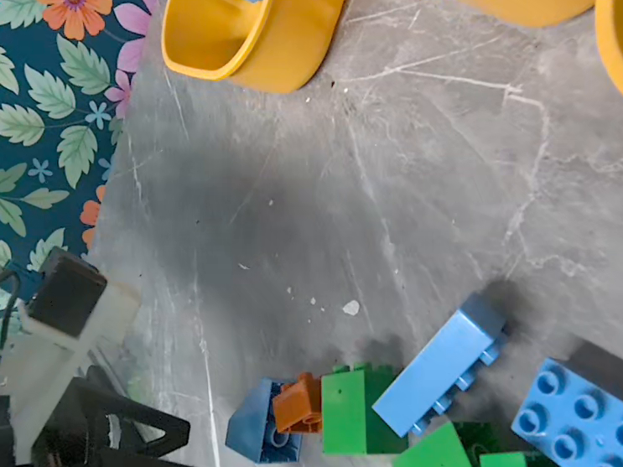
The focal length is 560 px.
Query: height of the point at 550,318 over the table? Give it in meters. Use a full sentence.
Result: The point at 550,318 is 0.000m above the table.
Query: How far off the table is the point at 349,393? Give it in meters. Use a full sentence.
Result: The point at 349,393 is 0.031m above the table.
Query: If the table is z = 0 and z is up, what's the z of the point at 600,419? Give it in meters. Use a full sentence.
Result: Measured up from the table, the point at 600,419 is at 0.020m.
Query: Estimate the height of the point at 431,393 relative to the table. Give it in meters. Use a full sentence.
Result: Measured up from the table, the point at 431,393 is at 0.028m.
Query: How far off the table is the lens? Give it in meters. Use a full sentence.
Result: The camera is 0.238m above the table.
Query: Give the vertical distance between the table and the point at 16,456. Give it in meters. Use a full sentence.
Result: Measured up from the table, the point at 16,456 is at 0.160m.
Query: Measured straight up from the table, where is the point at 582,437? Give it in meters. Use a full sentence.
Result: Relative to the table, the height of the point at 582,437 is 0.019m.
